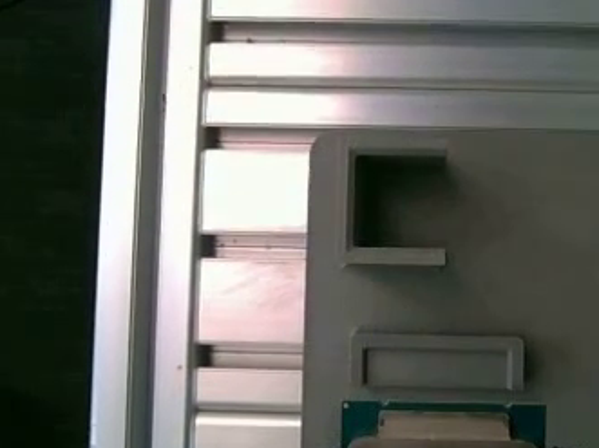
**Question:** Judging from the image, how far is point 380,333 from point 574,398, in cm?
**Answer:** 7.2 centimeters

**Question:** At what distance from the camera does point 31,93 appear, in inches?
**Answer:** 46.9 inches

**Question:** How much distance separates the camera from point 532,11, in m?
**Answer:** 0.255 meters

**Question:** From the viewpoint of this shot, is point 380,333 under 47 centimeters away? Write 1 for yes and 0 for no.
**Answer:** 1

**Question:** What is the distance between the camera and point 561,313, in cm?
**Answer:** 24.3 centimeters

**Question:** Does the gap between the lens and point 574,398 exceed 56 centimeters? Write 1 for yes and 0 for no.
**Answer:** 0

